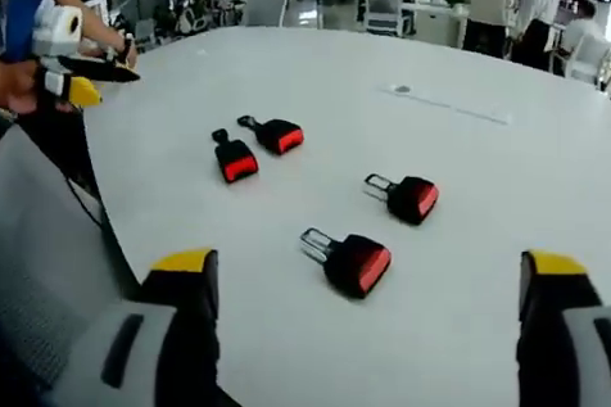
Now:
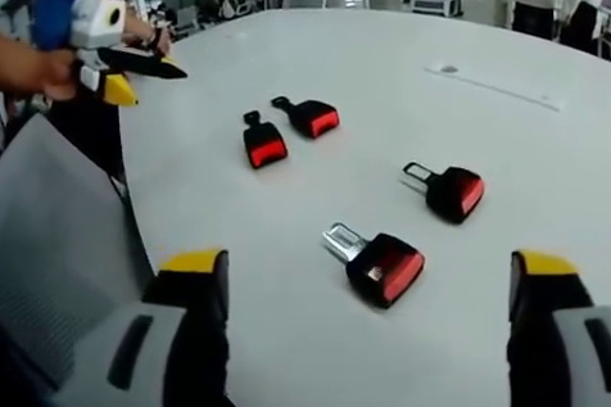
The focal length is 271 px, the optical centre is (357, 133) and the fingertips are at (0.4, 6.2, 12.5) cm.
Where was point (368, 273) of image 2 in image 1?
[343, 269]
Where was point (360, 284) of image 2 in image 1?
[335, 279]
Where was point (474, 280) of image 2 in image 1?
[436, 271]
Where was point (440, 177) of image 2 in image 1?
[399, 186]
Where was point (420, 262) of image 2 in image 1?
[388, 258]
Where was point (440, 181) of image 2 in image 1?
[399, 189]
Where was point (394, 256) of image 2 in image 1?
[365, 253]
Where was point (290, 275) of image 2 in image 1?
[272, 276]
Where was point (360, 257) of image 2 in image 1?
[333, 256]
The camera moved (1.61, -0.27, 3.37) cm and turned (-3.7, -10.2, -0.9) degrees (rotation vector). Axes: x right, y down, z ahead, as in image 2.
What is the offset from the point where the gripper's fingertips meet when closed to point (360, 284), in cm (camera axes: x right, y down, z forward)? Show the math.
In image 1: (335, 279)
Lens distortion: large, but it mostly cancels out here
Corrected for the turn = (335, 279) rotated by (3.7, 10.2, 0.9) degrees = (381, 257)
Parallax in y = 257 − 284 = -27 px
Pixels from centre = 257 − 133 = 124 px
Depth = (focal length × move down − pixels from centre × move ahead) ÷ parallax = (271 × (-0.27) − 124 × 3.37) ÷ (-27) = (-73.17 − 417.88) ÷ (-27) = -491.05 ÷ (-27) = 18.2 cm
Right of the camera ≈ 0.2 cm
Down from the camera ≈ 11.4 cm
Offset = (right, down, depth) − fingertips = (0.2, 11.4, 18.2) − (0.4, 6.2, 12.5) = (-0.2, 5.2, 5.7) cm
If I closed now, would that point be between the fingertips? no
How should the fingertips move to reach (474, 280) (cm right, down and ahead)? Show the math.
In image 1: (436, 271)
Lens distortion: too large to triangulate
Estimated depth ≈ 18.7 cm
Right of the camera ≈ 9.7 cm
Down from the camera ≈ 12.3 cm
Offset = (right, down, depth) − fingertips = (9.7, 12.3, 18.7) − (0.4, 6.2, 12.5) = (9.3, 6.1, 6.2) cm
If I closed now, would that point be between the fingertips? no
